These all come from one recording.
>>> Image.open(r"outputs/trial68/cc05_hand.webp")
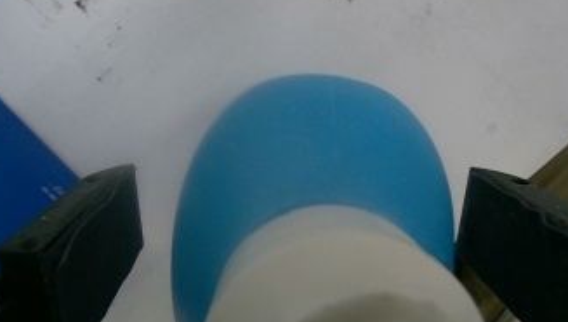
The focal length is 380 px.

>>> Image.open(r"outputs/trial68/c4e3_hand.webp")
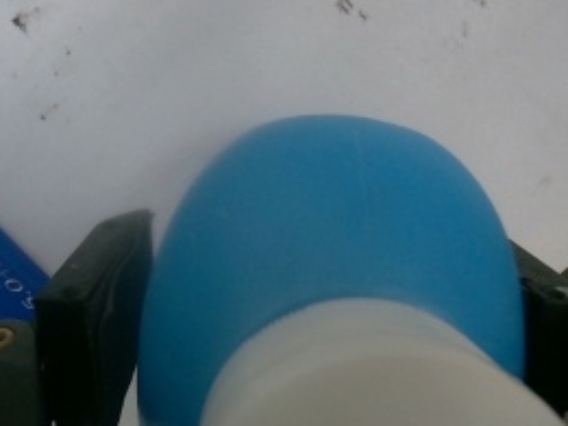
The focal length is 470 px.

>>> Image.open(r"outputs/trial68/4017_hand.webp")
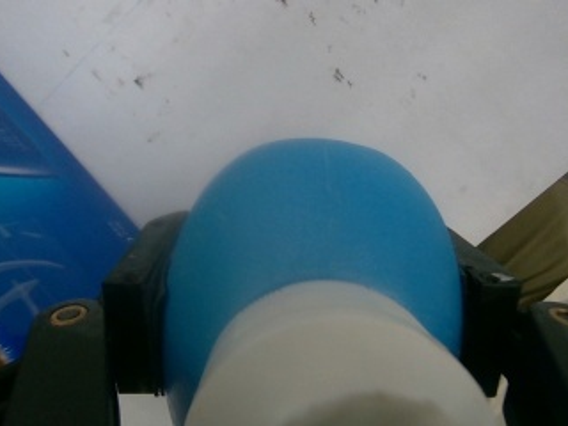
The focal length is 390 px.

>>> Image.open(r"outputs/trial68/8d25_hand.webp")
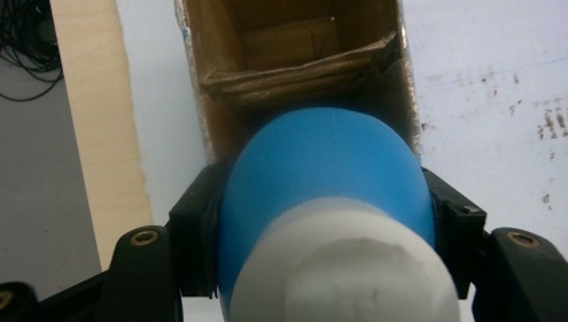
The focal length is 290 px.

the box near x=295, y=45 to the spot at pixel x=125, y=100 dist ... 206 mm
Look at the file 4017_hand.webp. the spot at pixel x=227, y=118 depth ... 281 mm
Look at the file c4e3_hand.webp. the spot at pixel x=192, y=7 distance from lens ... 206 mm
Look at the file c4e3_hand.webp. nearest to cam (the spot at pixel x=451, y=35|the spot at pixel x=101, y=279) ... the spot at pixel x=101, y=279
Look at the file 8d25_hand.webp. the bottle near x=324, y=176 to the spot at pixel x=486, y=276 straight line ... 47 mm
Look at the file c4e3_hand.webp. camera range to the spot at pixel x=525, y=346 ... 81 mm
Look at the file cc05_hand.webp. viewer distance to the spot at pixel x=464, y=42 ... 223 mm
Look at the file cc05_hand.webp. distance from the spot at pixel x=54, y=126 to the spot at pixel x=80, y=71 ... 36 mm
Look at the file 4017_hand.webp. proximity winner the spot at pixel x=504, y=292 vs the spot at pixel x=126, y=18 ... the spot at pixel x=504, y=292
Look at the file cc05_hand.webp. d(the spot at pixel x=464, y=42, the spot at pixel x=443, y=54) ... 14 mm
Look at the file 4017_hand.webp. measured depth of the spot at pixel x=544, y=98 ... 288 mm
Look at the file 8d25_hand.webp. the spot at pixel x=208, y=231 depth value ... 78 mm
